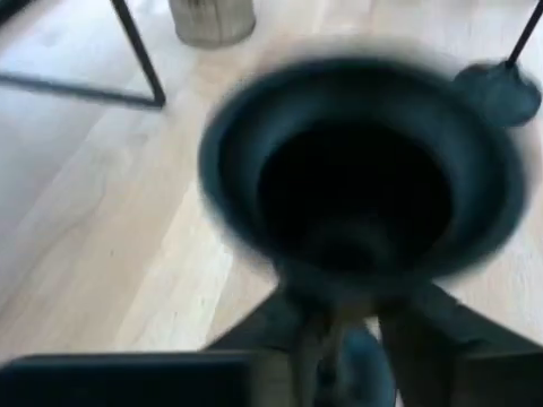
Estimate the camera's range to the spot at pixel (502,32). around 34.5cm
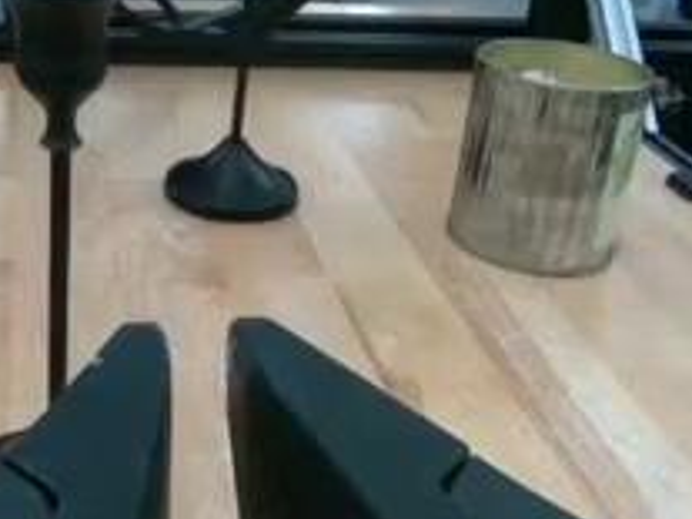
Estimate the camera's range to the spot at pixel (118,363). around 9.2cm
